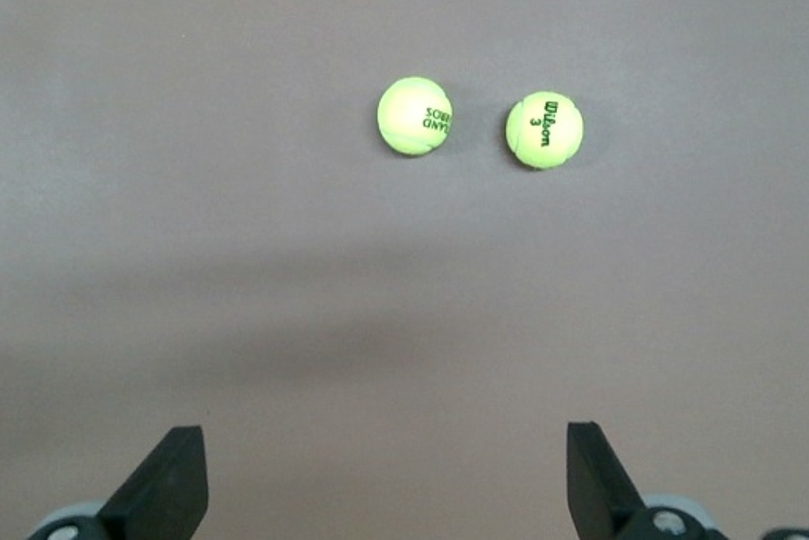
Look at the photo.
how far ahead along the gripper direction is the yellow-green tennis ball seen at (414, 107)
Roughly 38.6 centimetres ahead of the tips.

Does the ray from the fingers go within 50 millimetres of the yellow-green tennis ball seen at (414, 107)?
no

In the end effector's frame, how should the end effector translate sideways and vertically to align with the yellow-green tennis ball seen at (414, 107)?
It's 0.3 centimetres right and 10.7 centimetres up.

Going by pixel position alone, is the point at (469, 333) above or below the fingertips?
In the image, the point at (469, 333) is above the fingertips.

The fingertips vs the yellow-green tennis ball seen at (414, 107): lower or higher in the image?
In the image, the fingertips appear lower than the yellow-green tennis ball seen at (414, 107).

